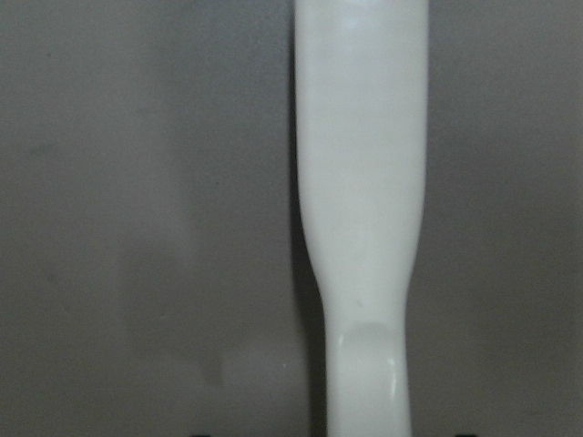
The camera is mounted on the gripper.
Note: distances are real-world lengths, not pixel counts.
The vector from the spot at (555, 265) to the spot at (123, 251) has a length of 188 mm.
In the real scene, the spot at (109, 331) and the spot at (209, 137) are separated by 98 mm, point to point.
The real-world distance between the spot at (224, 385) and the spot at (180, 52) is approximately 147 mm.
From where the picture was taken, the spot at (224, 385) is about 189 mm away.
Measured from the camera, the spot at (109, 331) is 189 mm away.
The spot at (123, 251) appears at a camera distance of 186 mm.
